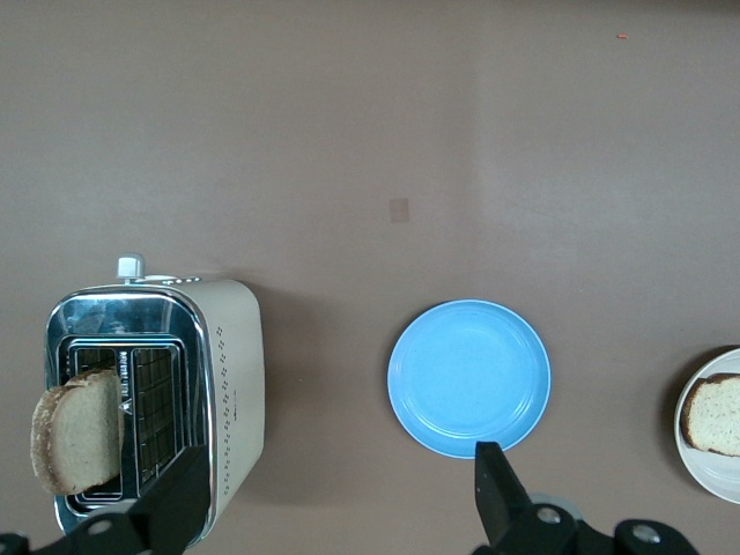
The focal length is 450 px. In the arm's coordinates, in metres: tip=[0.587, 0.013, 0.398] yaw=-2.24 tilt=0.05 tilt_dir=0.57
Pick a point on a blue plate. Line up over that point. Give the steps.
Blue plate: at (468, 376)
Where the gripper would land: (382, 308)
Offset right in the picture ≈ 0.109 m
Offset up in the picture ≈ -0.087 m
Picture right, in the arm's axes = (cos(yaw), sin(yaw)) = (cos(-2.24), sin(-2.24)) = (-0.620, -0.784)
Picture up, in the arm's axes = (-sin(yaw), cos(yaw)) = (0.784, -0.620)
Move = offset right × picture right + offset up × picture up = 0.109 × (-0.620, -0.784) + (-0.087) × (0.784, -0.620) = (-0.136, -0.032) m
New position = tip + move = (0.587, 0.013) + (-0.136, -0.032) = (0.451, -0.019) m
Length of the move = √((-0.136)² + (-0.032)²) = 0.140 m
Lined up to begin with (within 0.02 m)? 0.140 ≥ 0.02, so no
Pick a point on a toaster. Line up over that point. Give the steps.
Toaster: at (226, 383)
Where the gripper would land: (382, 308)
Offset right in the picture ≈ -0.148 m
Offset up in the picture ≈ -0.053 m
Picture right, in the arm's axes = (cos(yaw), sin(yaw)) = (cos(-2.24), sin(-2.24)) = (-0.620, -0.784)
Picture up, in the arm's axes = (-sin(yaw), cos(yaw)) = (0.784, -0.620)
Move = offset right × picture right + offset up × picture up = -0.148 × (-0.620, -0.784) + (-0.053) × (0.784, -0.620) = (0.050, 0.149) m
New position = tip + move = (0.587, 0.013) + (0.050, 0.149) = (0.637, 0.162) m
Length of the move = √(0.050² + 0.149²) = 0.157 m
Lined up to begin with (within 0.02 m)? 0.157 ≥ 0.02, so no
